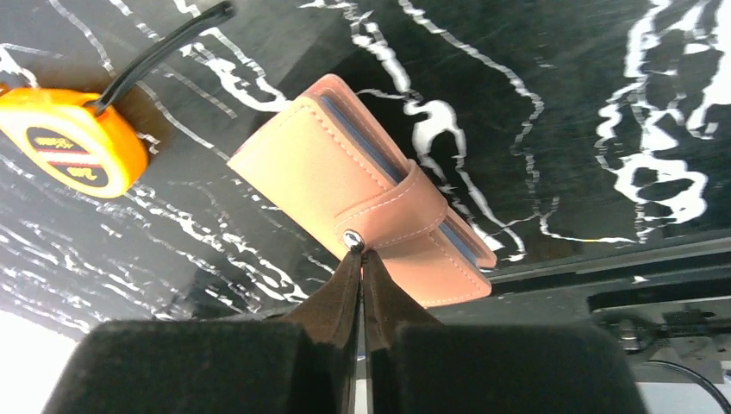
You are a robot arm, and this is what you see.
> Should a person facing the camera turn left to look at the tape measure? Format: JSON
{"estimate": "no"}
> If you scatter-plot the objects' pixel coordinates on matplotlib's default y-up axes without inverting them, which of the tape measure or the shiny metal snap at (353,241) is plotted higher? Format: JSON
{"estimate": "the shiny metal snap"}
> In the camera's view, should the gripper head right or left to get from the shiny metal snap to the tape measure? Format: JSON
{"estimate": "left"}
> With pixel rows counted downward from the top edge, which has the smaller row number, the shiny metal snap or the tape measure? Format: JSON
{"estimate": "the tape measure"}
